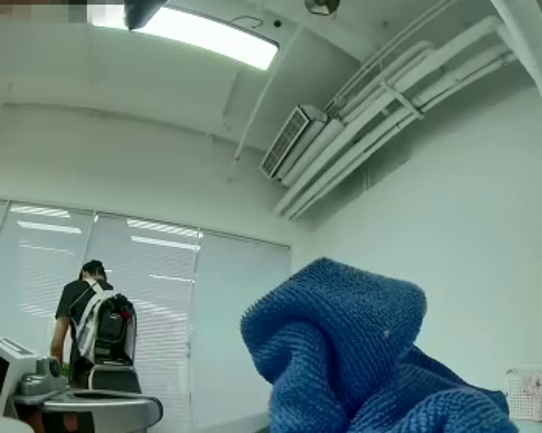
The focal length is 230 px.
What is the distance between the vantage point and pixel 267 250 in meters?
2.82

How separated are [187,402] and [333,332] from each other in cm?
260.6

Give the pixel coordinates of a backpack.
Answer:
[89, 325]

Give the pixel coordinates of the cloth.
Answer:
(361, 412)

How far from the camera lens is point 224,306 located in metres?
2.39

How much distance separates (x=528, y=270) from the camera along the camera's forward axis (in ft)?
2.30

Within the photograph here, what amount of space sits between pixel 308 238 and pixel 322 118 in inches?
60.46

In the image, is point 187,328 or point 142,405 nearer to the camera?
point 142,405

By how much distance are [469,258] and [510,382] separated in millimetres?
777

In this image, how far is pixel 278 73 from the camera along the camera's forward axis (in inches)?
87.93

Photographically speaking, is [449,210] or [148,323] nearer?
[449,210]

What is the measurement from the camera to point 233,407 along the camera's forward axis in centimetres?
192.6

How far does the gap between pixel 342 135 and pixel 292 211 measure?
4.037ft

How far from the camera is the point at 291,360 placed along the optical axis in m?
0.06

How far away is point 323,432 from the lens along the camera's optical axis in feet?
0.15

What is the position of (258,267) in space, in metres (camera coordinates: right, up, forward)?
(-0.153, -0.571, 2.694)

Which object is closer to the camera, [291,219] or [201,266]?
[201,266]

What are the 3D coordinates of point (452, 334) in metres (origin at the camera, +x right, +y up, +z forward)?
(1.066, -0.669, 0.986)

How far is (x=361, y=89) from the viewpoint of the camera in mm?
1915
